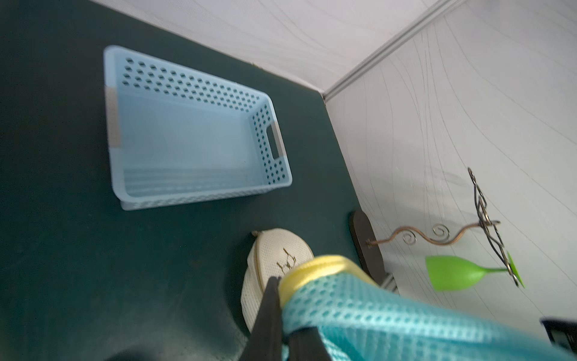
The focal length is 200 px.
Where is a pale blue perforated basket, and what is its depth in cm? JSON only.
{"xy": [189, 123], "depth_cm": 39.8}
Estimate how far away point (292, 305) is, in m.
0.08
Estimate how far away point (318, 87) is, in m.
0.85
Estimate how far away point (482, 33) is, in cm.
56.8
